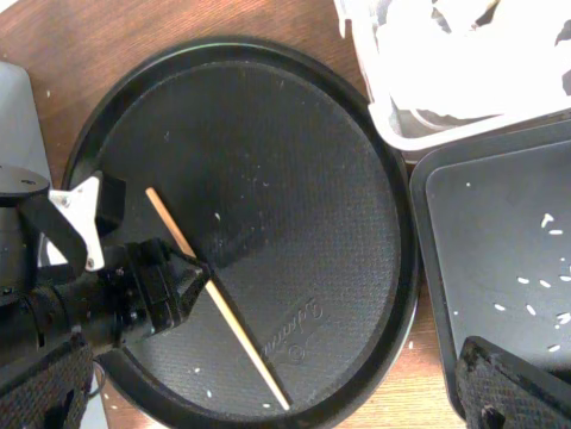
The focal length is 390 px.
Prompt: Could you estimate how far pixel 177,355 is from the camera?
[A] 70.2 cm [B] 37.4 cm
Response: B

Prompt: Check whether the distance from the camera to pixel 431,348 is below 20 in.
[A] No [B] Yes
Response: B

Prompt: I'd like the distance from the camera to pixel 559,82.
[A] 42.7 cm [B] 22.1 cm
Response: B

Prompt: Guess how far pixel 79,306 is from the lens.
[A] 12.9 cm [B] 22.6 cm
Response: B

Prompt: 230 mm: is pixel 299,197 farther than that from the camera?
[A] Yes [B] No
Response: A

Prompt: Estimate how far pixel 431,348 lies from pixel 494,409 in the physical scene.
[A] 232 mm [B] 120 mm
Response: A

